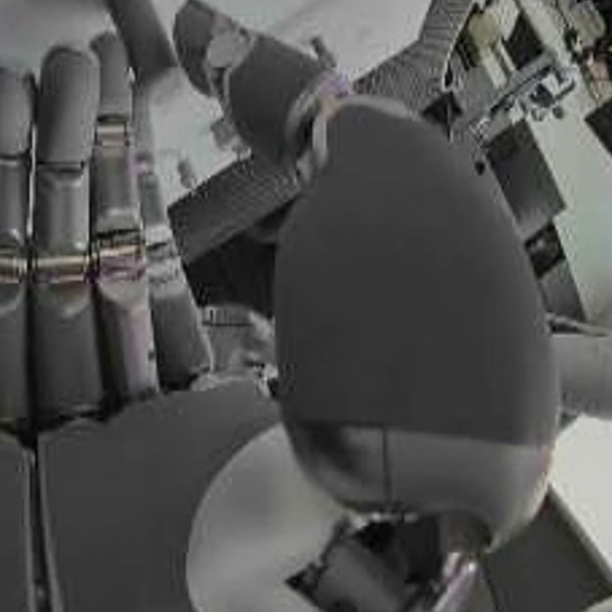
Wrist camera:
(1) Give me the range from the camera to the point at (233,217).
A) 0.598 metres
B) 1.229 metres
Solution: A) 0.598 metres
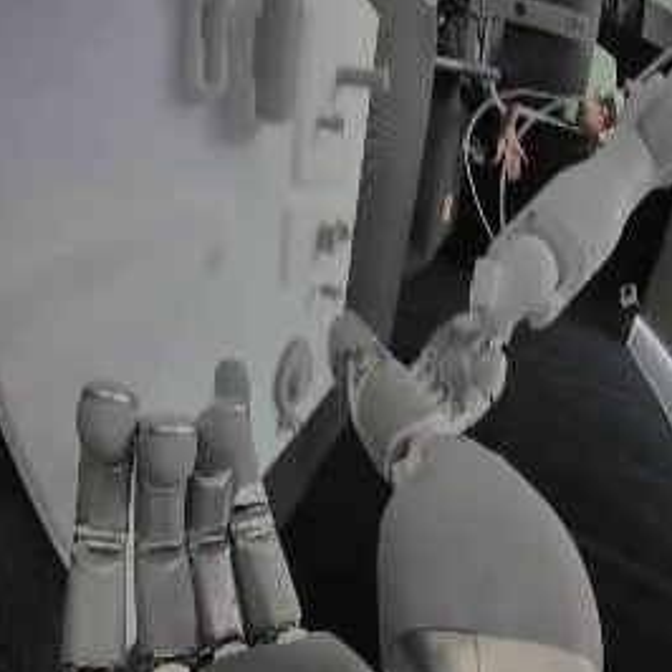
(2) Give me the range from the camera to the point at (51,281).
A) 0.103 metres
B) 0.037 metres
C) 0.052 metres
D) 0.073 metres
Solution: A) 0.103 metres
